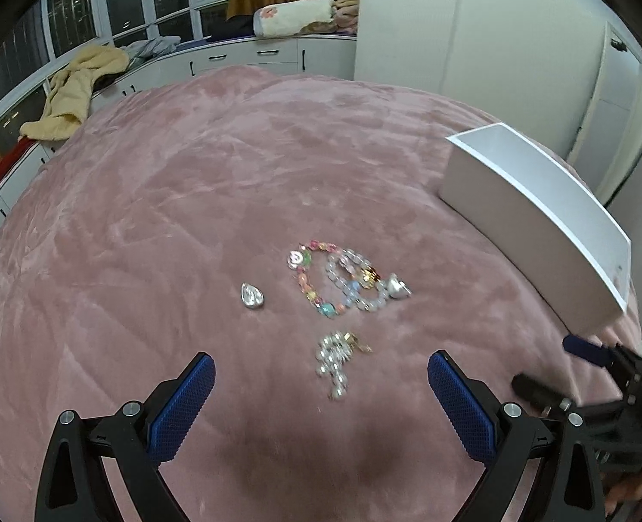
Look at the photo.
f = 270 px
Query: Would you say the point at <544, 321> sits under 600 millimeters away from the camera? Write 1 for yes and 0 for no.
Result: 1
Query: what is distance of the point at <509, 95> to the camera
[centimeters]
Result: 86.1 centimeters.
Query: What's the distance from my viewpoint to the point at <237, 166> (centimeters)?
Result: 34.4 centimeters.
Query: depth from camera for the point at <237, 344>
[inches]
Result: 8.5 inches.
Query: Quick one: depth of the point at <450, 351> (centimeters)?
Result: 21.9 centimeters.
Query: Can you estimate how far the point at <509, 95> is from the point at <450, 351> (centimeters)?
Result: 137.6 centimeters.
